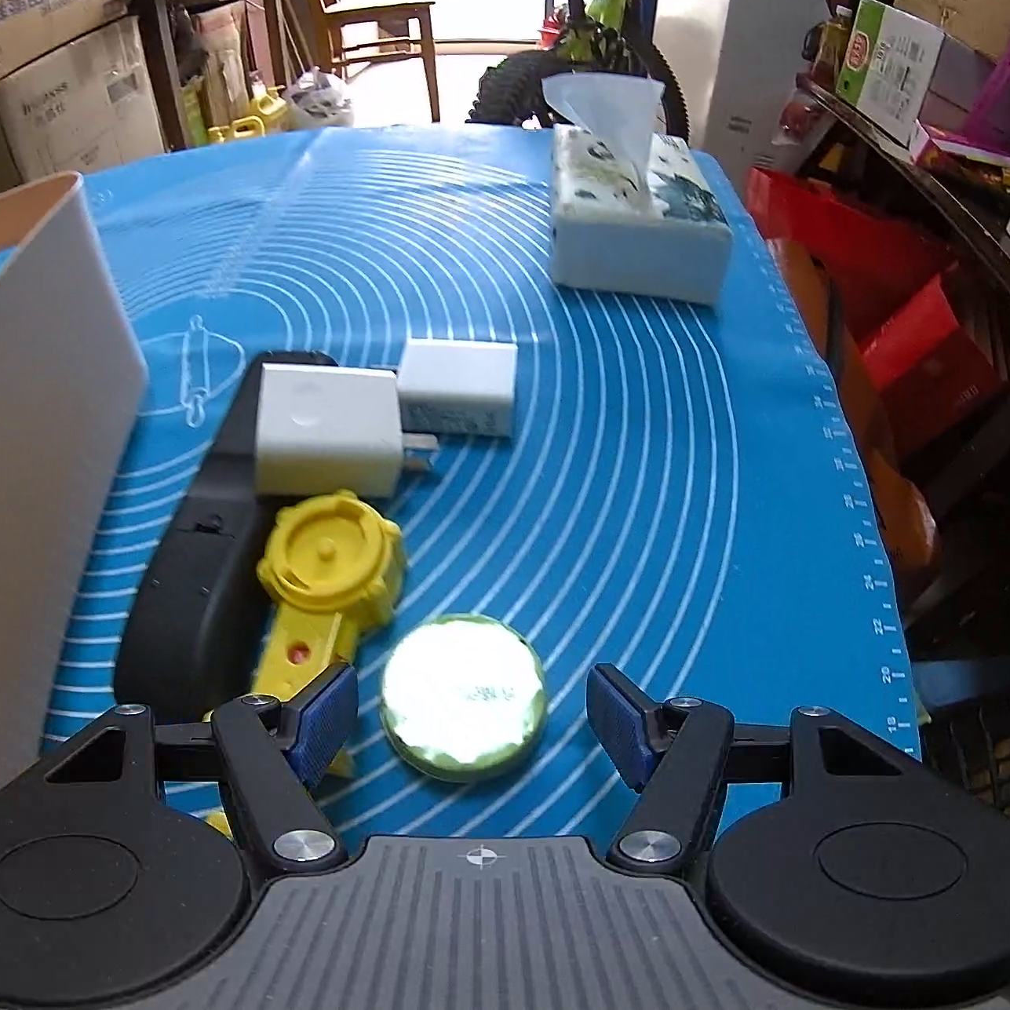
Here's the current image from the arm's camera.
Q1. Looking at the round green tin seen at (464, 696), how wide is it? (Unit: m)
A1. 0.05 metres

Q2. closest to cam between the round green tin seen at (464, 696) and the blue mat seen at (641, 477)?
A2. the round green tin

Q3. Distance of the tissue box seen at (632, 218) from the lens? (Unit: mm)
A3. 239 millimetres

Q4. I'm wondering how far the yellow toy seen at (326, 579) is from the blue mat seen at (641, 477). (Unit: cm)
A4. 12 centimetres

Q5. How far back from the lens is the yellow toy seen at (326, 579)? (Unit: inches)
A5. 7 inches

